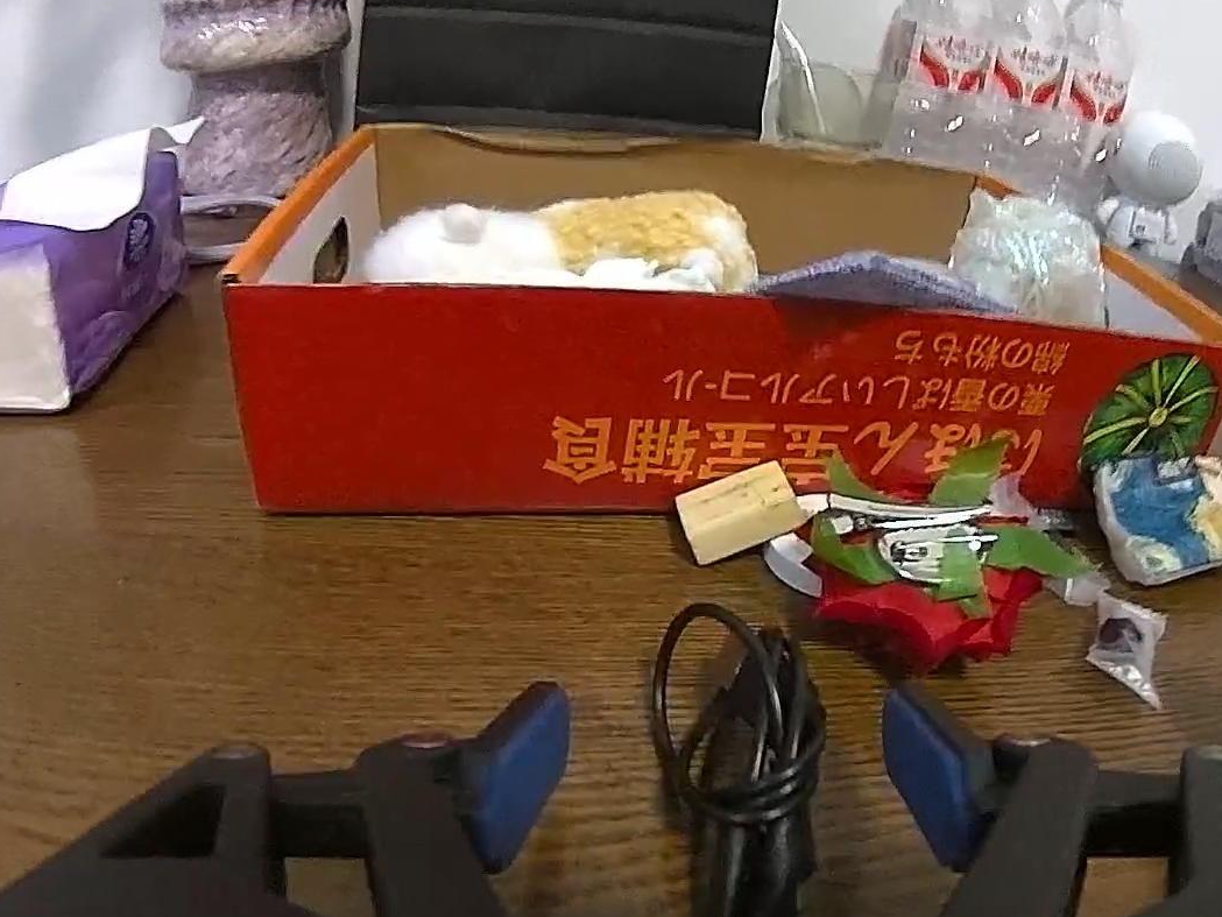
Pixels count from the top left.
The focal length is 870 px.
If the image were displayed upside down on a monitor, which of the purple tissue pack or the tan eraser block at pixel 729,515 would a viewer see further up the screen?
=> the tan eraser block
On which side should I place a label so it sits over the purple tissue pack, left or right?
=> left
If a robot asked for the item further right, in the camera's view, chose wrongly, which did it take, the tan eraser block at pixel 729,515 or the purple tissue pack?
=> the purple tissue pack
